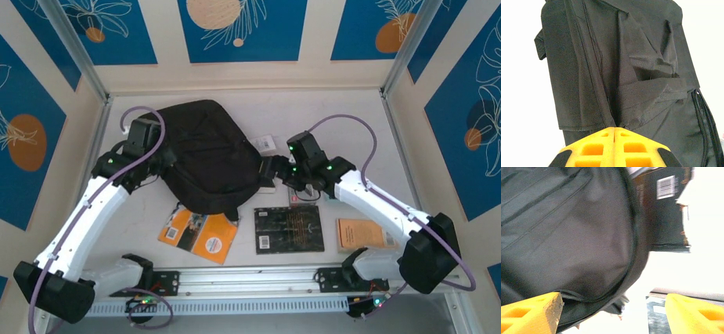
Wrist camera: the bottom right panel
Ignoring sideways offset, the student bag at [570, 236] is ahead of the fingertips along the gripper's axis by 16.4 cm.
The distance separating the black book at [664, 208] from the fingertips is 16.6 cm.
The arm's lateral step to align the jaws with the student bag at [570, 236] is 7.7 cm to the left.
